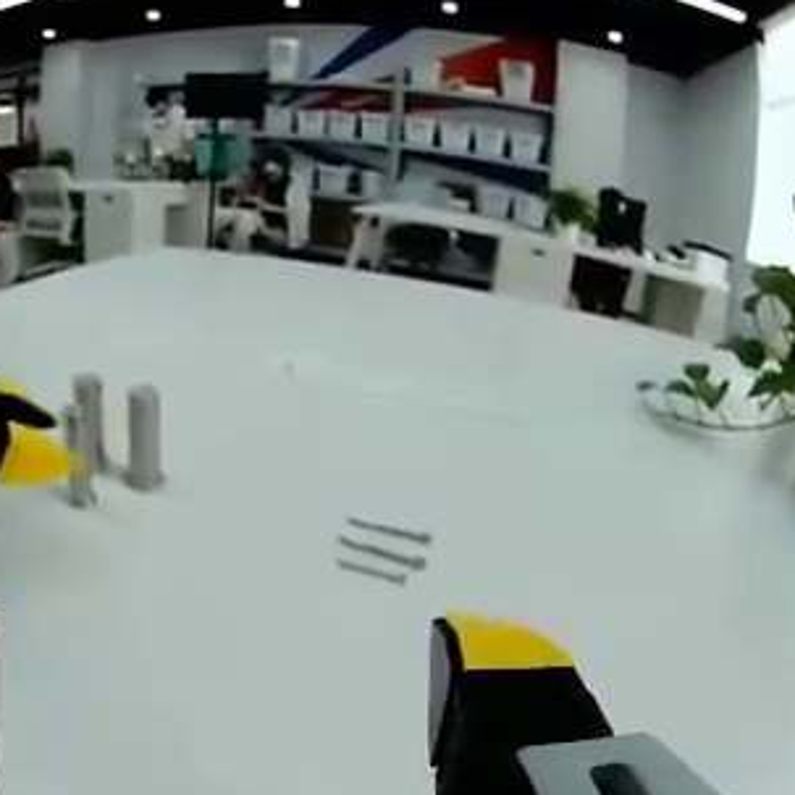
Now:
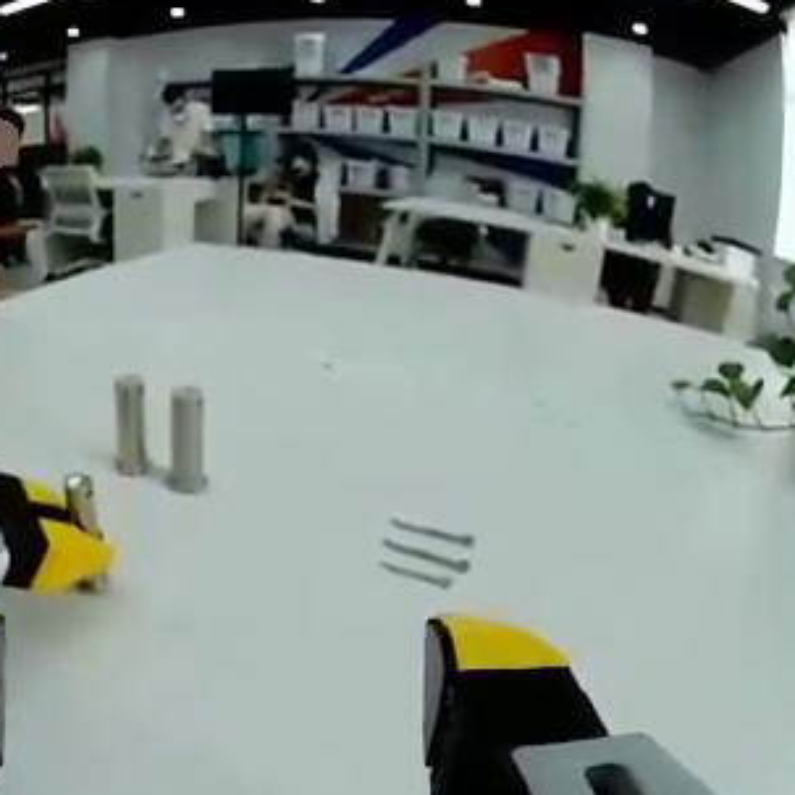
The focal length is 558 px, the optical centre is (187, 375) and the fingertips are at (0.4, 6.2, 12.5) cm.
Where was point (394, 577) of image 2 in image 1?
[350, 574]
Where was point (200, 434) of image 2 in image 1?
[157, 432]
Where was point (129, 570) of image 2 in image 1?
[88, 565]
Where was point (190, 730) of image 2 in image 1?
[150, 722]
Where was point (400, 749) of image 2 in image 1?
[389, 748]
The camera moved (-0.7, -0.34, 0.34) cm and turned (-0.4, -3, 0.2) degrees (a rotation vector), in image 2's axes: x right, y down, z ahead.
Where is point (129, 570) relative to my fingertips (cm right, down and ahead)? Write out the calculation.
Match in image 1: (88, 565)
Lens distortion: too large to triangulate
Depth: about 27.9 cm
Right of the camera: about -3.0 cm
Down from the camera: about 10.3 cm
From the fingertips = (right, down, depth) - fingertips = (-3.0, 10.3, 27.9) - (0.4, 6.2, 12.5) = (-3.4, 4.1, 15.4) cm
Between the fingers? no
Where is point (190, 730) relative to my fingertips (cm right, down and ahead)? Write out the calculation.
Match in image 1: (150, 722)
Lens distortion: too large to triangulate
Depth: about 18.8 cm
Right of the camera: about 0.1 cm
Down from the camera: about 14.1 cm
From the fingertips = (right, down, depth) - fingertips = (0.1, 14.1, 18.8) - (0.4, 6.2, 12.5) = (-0.3, 7.9, 6.3) cm
Between the fingers? no
